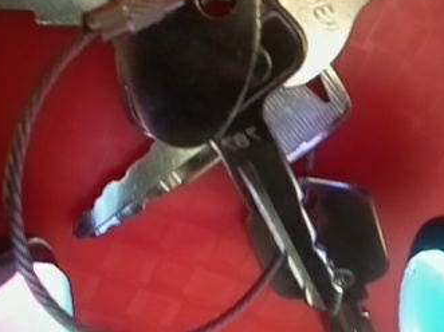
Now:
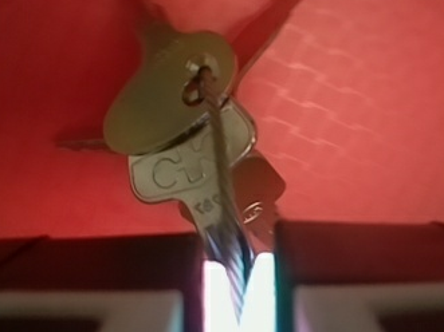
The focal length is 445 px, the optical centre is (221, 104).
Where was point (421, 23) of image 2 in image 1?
out of view
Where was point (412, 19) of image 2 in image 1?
out of view
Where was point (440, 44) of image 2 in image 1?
out of view
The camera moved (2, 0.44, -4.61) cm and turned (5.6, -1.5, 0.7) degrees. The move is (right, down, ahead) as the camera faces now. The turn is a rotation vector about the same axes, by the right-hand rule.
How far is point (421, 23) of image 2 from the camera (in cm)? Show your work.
In image 1: out of view, so can't triangulate
Estimated depth ~ 14.0 cm
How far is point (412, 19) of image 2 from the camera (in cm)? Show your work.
In image 1: out of view, so can't triangulate
Estimated depth ~ 14.0 cm
